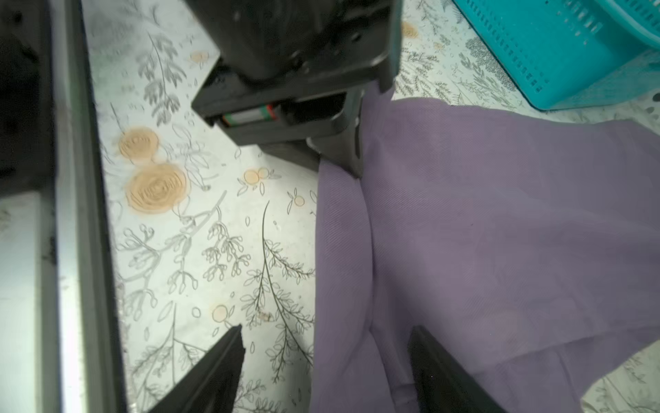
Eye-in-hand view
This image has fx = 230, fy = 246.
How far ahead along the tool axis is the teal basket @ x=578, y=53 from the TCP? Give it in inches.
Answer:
9 in
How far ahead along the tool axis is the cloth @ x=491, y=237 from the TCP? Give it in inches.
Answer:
3 in
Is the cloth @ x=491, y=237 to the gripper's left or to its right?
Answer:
right
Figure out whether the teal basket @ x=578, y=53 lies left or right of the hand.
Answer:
right
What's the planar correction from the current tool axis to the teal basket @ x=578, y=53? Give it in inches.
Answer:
10 in right and 4 in up
